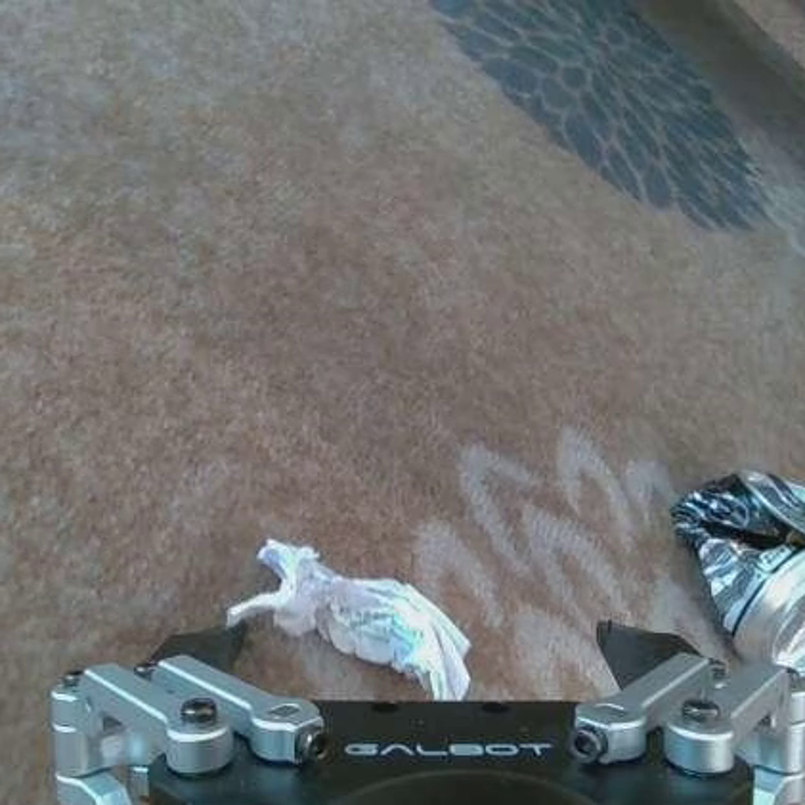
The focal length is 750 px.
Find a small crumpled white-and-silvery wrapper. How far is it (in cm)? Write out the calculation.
Location: (356, 618)
Opposite edges: (346, 654), (373, 581)
Size in the image = sqrt((373 - 346)^2 + (654 - 581)^2) = 78 px
Physical size ≈ 2.3 cm
Distance = focal length * physical size / size in the image = 750 * 2.3 / 78 = 22.1 cm
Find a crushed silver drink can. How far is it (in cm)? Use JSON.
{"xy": [779, 565], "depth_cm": 29.7}
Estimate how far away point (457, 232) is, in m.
0.376
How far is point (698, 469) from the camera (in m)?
0.378
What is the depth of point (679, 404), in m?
0.402
